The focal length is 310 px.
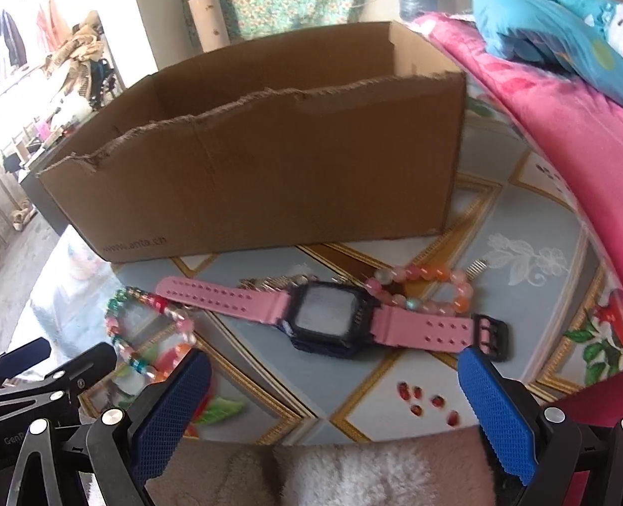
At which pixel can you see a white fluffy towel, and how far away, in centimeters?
[368, 504], 11.5 centimeters

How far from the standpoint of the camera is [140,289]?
221 millimetres

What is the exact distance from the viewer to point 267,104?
0.443 ft

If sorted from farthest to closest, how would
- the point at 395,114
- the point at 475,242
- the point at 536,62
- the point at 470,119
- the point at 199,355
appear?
the point at 536,62
the point at 470,119
the point at 475,242
the point at 395,114
the point at 199,355

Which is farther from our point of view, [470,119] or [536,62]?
[536,62]

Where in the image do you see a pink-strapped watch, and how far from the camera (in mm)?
[323,314], 162 mm

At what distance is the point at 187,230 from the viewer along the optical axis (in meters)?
0.210

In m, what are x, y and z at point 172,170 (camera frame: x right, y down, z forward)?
(-0.084, -0.050, 0.167)

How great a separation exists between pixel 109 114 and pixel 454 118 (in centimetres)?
31.5

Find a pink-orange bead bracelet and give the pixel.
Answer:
(428, 289)

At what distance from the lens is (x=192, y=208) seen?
193mm

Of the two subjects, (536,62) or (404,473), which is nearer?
(404,473)

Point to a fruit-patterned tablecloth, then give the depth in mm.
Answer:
(503, 218), 185 mm

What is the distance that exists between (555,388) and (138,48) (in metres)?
2.145

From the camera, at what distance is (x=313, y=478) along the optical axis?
13.5cm

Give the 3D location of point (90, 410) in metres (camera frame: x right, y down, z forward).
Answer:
(-0.164, 0.110, 0.158)

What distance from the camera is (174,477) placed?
0.139 metres

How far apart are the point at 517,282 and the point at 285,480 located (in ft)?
0.596

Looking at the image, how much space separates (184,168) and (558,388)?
0.241 metres

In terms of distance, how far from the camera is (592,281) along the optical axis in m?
0.130

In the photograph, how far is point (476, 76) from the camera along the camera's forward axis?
399 millimetres

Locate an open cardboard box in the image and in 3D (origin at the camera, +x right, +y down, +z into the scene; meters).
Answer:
(268, 163), at (-0.024, -0.049, 0.164)
